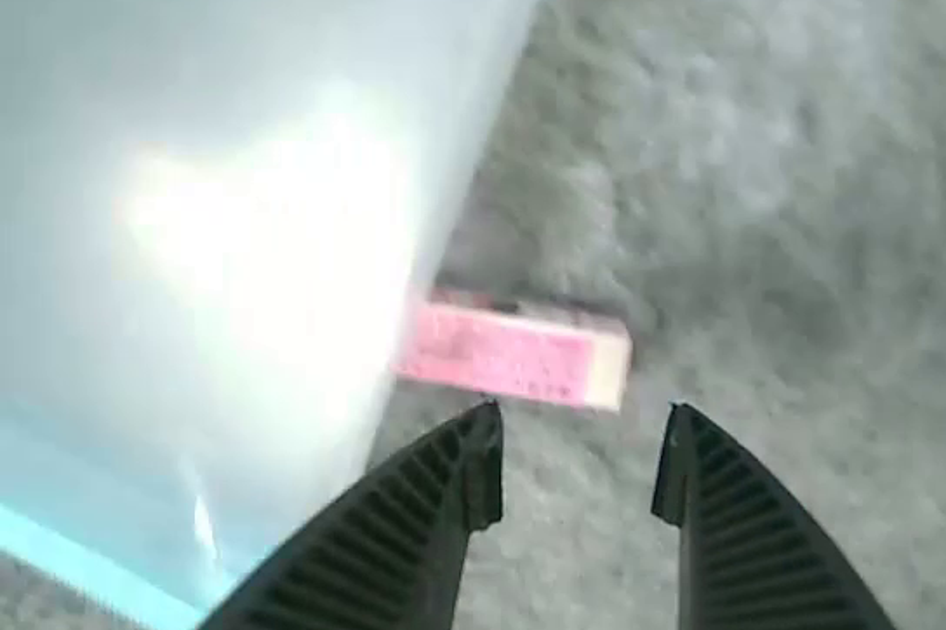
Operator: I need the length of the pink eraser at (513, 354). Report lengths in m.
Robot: 0.047 m
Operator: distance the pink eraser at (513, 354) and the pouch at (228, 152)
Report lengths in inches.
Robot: 2.8 in
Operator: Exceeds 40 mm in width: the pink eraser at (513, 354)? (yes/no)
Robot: no
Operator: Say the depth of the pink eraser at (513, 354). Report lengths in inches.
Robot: 6.3 in
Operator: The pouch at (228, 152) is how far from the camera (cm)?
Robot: 15.9 cm
